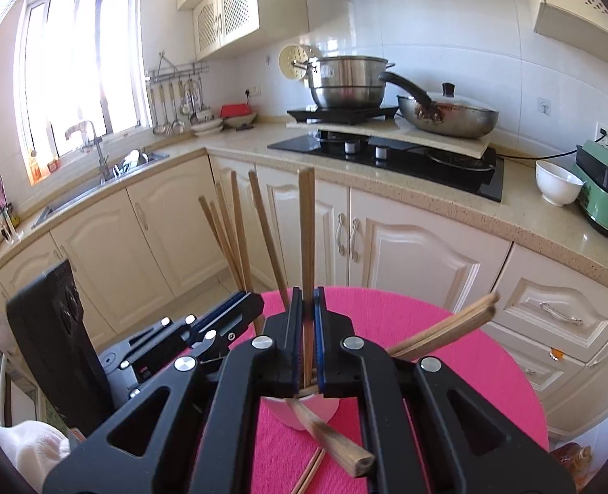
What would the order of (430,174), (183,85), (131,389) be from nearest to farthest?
(131,389), (430,174), (183,85)

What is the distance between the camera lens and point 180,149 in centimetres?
109.6

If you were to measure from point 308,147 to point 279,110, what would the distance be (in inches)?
33.10

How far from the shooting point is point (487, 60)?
1.660 ft

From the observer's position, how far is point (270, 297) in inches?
15.05

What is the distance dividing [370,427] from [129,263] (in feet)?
4.10

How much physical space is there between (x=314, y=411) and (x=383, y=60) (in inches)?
34.79

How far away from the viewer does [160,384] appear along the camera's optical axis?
56mm

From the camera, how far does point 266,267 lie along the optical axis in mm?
1192

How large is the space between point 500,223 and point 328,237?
0.49m

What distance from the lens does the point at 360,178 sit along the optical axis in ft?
1.78

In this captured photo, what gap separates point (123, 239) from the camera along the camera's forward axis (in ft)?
2.99

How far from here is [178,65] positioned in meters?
1.15

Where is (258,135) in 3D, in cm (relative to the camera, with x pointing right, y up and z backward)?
(-22.4, 53.9, -110.9)

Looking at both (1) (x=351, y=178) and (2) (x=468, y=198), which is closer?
(2) (x=468, y=198)

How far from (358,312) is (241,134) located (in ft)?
3.77

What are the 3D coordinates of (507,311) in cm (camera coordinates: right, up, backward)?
(45.7, -15.5, -40.9)

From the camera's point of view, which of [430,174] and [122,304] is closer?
[430,174]

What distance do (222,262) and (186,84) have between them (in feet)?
3.95

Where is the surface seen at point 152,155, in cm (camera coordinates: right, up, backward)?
(-85.8, 50.0, -114.2)

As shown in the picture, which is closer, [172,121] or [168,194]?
[168,194]

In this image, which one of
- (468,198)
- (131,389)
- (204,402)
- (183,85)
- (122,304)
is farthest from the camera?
(183,85)

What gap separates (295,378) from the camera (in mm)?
69
